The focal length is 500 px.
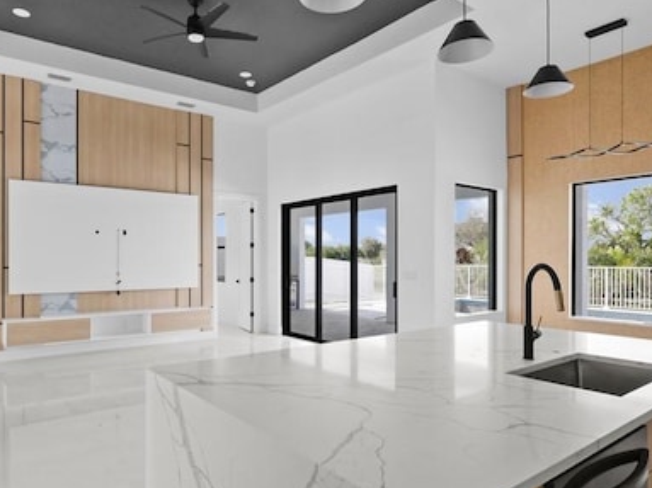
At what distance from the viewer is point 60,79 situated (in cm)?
597

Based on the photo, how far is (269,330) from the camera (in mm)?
8186

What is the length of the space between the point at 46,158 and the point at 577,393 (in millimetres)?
6467

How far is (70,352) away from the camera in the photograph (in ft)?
20.0

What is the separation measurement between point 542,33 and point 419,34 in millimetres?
1188

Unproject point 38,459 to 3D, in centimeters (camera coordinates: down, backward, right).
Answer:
(131, -280, -175)

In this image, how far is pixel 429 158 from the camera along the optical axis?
19.4 feet

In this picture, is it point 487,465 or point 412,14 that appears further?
point 412,14

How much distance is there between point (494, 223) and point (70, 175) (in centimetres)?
555

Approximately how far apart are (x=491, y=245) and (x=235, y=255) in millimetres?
4244

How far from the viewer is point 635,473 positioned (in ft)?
4.02

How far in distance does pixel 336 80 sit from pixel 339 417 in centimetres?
573

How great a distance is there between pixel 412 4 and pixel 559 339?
153 inches

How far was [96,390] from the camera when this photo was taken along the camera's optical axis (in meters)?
4.39

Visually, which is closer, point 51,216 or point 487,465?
point 487,465

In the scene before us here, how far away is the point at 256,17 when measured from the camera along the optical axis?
5.24m

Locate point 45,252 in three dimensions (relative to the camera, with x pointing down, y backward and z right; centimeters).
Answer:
(11, -598, -355)

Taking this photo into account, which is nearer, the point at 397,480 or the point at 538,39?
the point at 397,480

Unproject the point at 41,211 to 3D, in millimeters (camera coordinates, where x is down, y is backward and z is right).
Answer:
(-402, -5977, -3575)

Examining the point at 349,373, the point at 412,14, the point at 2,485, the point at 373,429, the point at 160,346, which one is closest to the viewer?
the point at 373,429

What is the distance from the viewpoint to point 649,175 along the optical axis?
5.71 m

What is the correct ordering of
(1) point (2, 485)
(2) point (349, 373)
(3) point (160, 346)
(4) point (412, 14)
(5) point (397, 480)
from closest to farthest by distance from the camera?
(5) point (397, 480), (2) point (349, 373), (1) point (2, 485), (4) point (412, 14), (3) point (160, 346)

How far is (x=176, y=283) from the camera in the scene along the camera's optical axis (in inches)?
282
